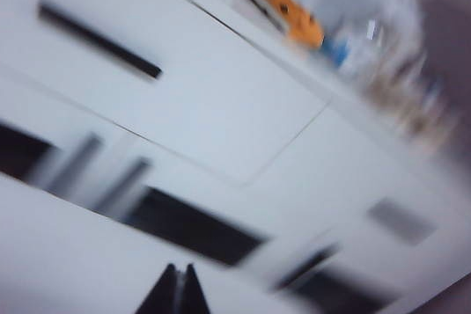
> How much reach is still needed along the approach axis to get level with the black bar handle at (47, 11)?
14.5 in
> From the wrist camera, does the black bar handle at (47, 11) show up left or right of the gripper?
Left
